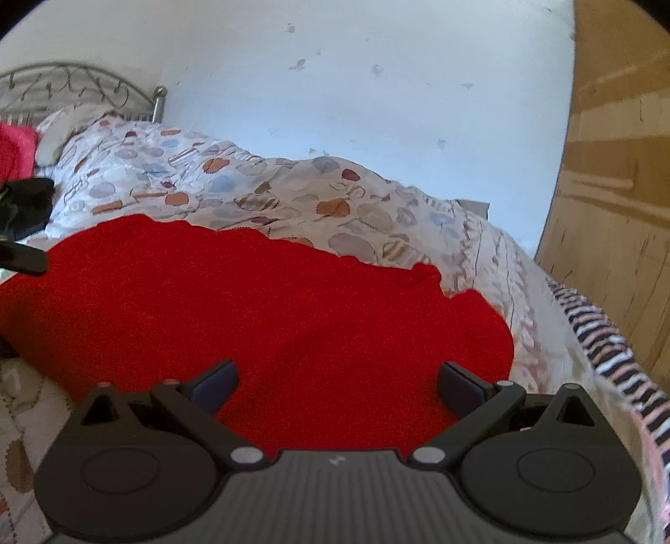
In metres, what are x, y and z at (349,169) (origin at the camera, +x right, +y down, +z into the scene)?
(0.025, -0.276, 0.666)

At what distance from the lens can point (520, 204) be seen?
1237 mm

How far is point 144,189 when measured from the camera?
512mm

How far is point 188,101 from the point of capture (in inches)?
56.87

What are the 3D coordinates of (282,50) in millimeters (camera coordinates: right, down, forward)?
(-292, -1252, 1236)

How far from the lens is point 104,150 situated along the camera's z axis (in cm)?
54.2

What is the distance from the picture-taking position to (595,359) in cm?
36.7

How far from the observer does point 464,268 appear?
44.8cm

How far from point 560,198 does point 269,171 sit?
125.0 cm

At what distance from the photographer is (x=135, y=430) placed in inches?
2.19

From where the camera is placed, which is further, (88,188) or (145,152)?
(145,152)

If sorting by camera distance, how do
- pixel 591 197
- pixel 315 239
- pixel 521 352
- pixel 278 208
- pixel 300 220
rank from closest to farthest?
pixel 521 352 → pixel 315 239 → pixel 300 220 → pixel 278 208 → pixel 591 197

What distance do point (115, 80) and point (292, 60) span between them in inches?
39.29

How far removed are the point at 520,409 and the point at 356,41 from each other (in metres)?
1.650

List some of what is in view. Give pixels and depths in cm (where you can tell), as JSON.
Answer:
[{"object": "black garment", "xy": [25, 206]}, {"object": "wooden panel", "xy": [620, 176]}, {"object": "striped cloth", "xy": [602, 335], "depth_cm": 39.7}, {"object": "metal headboard", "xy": [79, 88]}, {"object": "white wall", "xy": [377, 104], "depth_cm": 125.3}]

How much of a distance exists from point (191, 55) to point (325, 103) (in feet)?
3.248

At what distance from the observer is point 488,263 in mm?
474

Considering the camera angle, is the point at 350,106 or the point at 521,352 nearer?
the point at 521,352
